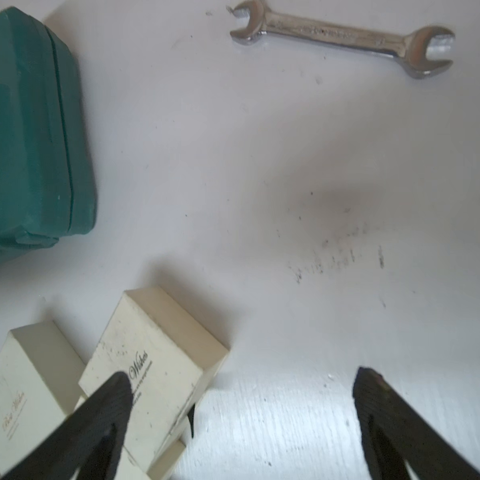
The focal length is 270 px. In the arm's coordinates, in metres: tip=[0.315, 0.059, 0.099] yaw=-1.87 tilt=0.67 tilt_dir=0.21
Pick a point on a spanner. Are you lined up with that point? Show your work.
Spanner: pixel (343, 35)
Spot straight below the gripper: (284, 335)
Error right in the image ~ 0.042 m
Error up in the image ~ 0.185 m
Image right, in the arm's axes = (cos(yaw), sin(yaw)) = (cos(-1.87), sin(-1.87)) = (-0.295, -0.956)
Image up, in the arm's axes = (-sin(yaw), cos(yaw)) = (0.956, -0.295)
Move = error right * image right + error up * image up = 0.042 * (-0.295, -0.956) + 0.185 * (0.956, -0.295) = (0.164, -0.095) m
New position = tip + move = (0.315, 0.059) + (0.164, -0.095) = (0.479, -0.036) m
Length of the move = sqrt(0.164**2 + (-0.095)**2) = 0.190 m
Lined up (within 0.02 m)? 0.190 >= 0.02, so no
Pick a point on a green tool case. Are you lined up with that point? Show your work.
Green tool case: pixel (23, 137)
Spot straight below the gripper: (284, 335)
Error right in the image ~ -0.193 m
Error up in the image ~ 0.134 m
Image right, in the arm's axes = (cos(yaw), sin(yaw)) = (cos(-1.87), sin(-1.87)) = (-0.295, -0.956)
Image up, in the arm's axes = (-sin(yaw), cos(yaw)) = (0.956, -0.295)
Move = error right * image right + error up * image up = -0.193 * (-0.295, -0.956) + 0.134 * (0.956, -0.295) = (0.185, 0.145) m
New position = tip + move = (0.315, 0.059) + (0.185, 0.145) = (0.500, 0.204) m
Length of the move = sqrt(0.185**2 + 0.145**2) = 0.235 m
Lined up (within 0.02 m)? 0.235 >= 0.02, so no
